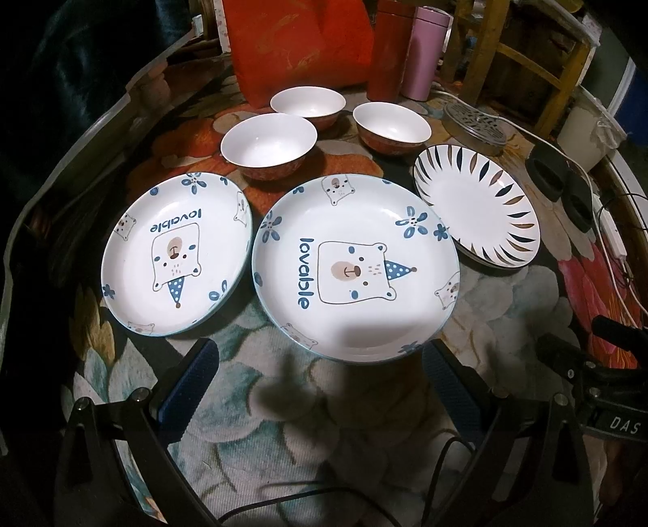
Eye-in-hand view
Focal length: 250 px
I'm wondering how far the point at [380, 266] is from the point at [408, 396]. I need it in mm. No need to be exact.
124 millimetres
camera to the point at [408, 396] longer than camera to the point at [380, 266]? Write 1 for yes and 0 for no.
0
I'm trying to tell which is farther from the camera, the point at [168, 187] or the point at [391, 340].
the point at [168, 187]
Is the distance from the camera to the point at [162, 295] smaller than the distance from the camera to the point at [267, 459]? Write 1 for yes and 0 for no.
0
